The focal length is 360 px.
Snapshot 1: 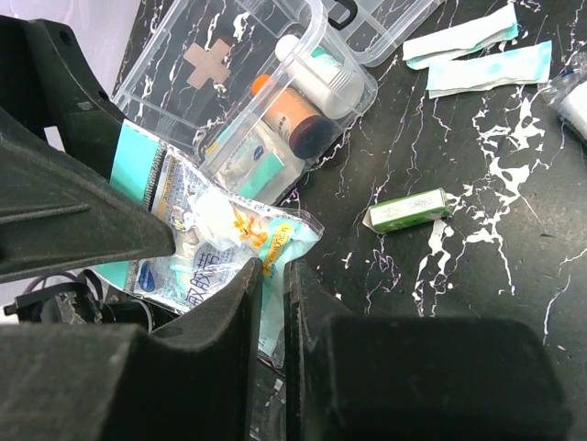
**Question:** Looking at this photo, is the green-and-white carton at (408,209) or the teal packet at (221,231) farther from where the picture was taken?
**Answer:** The green-and-white carton.

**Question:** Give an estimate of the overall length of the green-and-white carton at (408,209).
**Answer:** Approx. 7.3 centimetres.

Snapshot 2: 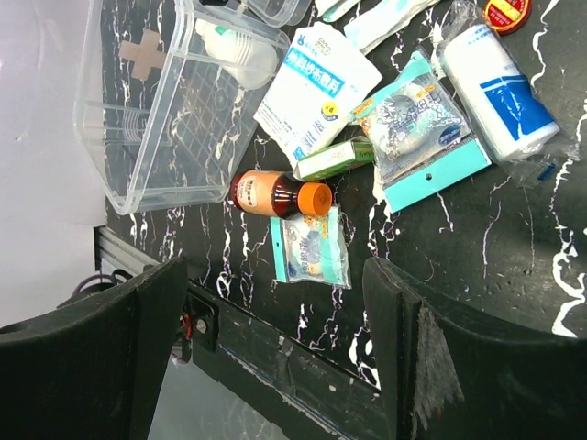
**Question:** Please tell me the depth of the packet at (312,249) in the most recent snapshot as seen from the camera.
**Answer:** Approx. 33.5 centimetres.

